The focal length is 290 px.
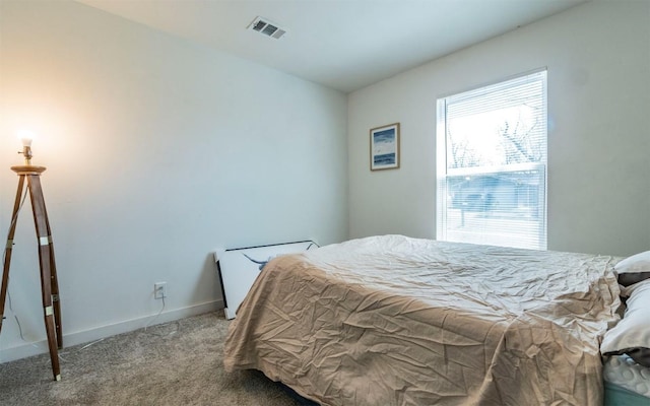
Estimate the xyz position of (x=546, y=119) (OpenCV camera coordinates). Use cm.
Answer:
(178, -67, 233)

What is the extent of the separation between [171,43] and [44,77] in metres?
0.93

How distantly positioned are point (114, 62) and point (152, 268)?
5.37 ft

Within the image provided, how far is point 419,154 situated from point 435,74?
82 centimetres

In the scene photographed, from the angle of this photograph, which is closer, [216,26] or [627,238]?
[627,238]

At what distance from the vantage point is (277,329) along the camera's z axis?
1491 millimetres

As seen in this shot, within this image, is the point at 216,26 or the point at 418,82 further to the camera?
the point at 418,82

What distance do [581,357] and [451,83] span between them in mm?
2723

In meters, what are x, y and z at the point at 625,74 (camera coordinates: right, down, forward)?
(2.06, -0.88, 1.98)

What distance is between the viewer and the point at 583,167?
2.17 meters

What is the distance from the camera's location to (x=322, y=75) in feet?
10.9

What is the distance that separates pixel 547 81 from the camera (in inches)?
90.7

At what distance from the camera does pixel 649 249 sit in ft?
6.22

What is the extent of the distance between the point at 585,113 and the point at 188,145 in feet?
10.4

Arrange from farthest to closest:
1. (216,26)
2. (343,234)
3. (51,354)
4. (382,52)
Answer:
(343,234), (382,52), (216,26), (51,354)

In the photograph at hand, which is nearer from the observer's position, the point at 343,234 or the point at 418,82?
the point at 418,82

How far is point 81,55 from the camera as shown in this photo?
82.4 inches

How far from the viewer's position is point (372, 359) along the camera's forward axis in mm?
1113

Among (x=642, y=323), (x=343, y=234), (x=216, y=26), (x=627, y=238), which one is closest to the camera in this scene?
(x=642, y=323)

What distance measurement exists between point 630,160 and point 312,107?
9.33 feet

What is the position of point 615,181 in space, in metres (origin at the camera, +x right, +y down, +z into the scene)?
(2.05, -0.15, 2.04)

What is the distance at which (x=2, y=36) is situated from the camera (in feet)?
5.98

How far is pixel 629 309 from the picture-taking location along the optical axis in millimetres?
872
